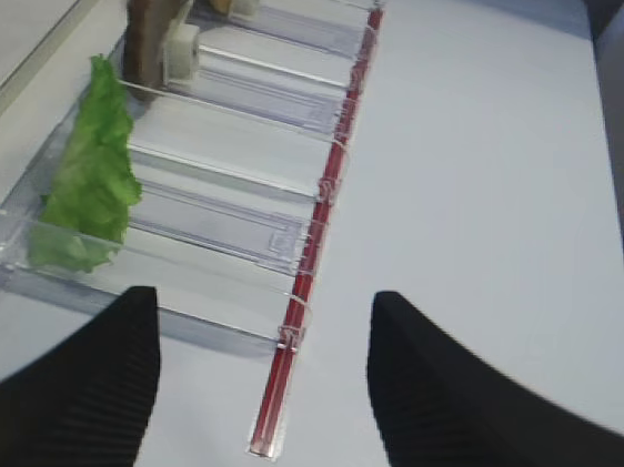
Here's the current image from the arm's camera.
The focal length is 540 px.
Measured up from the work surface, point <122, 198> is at 2.8 inches.
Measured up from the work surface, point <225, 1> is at 1.0 inches.
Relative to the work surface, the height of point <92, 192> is 2.3 inches.
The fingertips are 6.7 inches off the work surface.
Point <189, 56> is 1.2 inches above the work surface.
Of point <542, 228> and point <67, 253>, point <542, 228> is lower.
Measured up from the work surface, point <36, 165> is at 0.0 inches.
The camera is 11.2 inches above the work surface.
